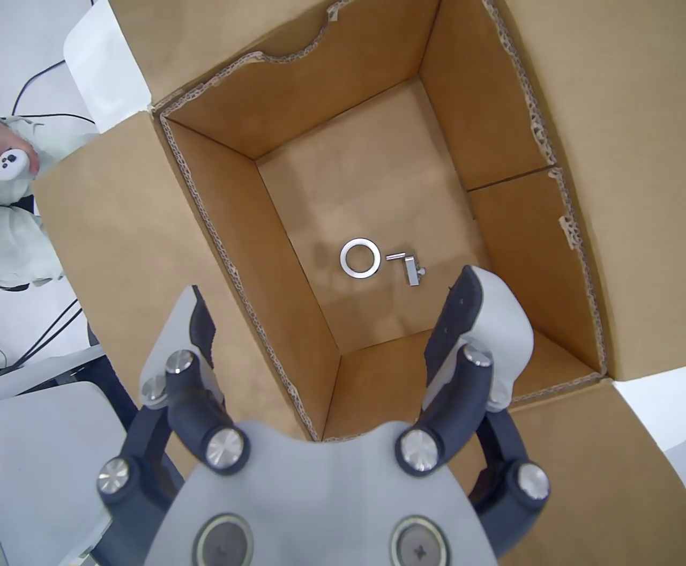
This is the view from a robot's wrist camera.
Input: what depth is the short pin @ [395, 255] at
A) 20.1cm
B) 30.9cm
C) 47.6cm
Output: B) 30.9cm
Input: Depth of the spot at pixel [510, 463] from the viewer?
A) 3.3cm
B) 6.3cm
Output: B) 6.3cm
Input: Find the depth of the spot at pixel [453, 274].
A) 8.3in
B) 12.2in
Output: B) 12.2in
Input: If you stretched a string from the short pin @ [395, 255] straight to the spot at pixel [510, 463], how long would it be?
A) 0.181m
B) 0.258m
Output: B) 0.258m
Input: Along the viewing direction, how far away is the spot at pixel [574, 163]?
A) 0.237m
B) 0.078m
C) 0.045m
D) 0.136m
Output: D) 0.136m
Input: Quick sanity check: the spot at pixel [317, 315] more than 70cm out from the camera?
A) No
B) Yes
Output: A) No
